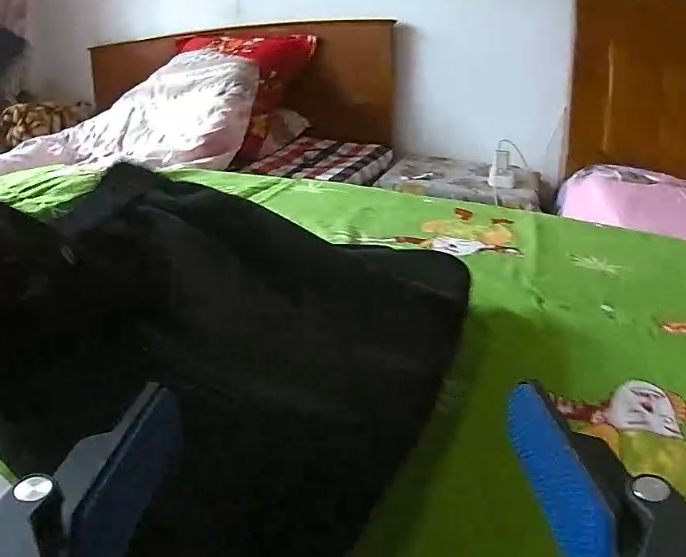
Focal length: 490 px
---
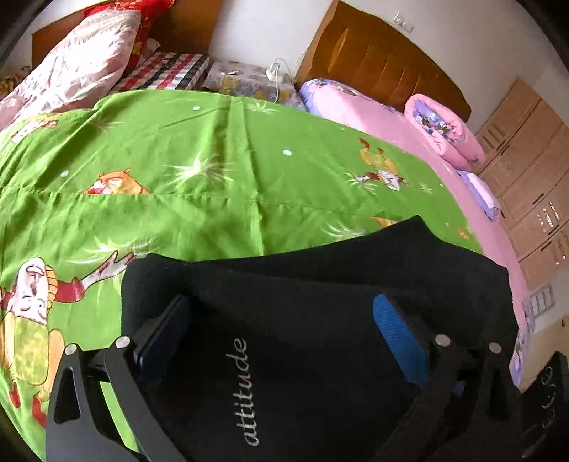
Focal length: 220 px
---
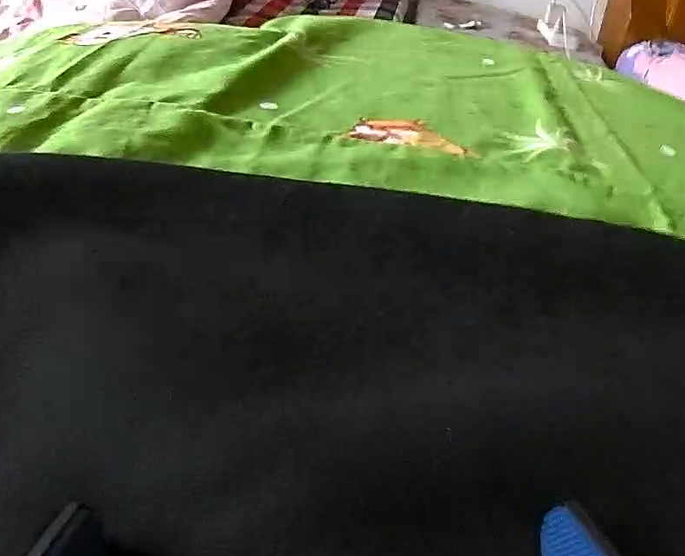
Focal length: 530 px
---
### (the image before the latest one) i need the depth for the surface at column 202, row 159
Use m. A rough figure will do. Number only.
0.2

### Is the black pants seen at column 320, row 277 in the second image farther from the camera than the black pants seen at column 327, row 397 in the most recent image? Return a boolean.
True

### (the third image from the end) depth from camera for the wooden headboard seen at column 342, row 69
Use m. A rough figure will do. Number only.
1.7

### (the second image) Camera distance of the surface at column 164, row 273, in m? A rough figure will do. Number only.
0.1

